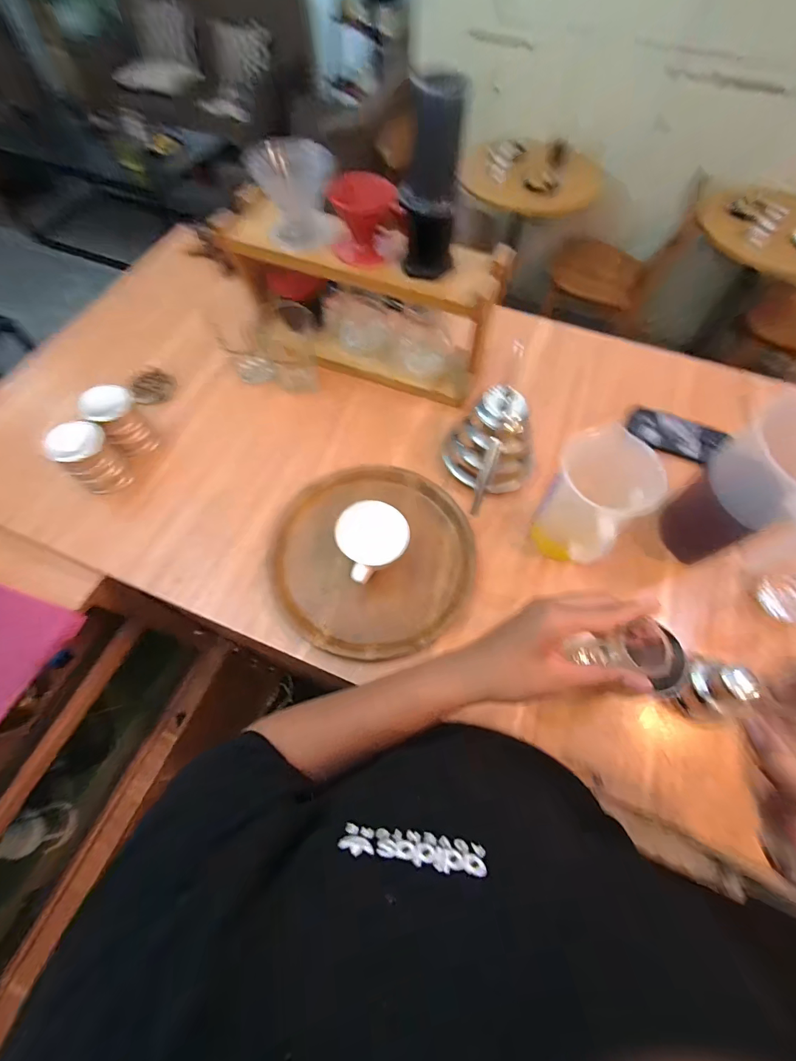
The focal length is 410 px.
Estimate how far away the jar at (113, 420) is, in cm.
63.2
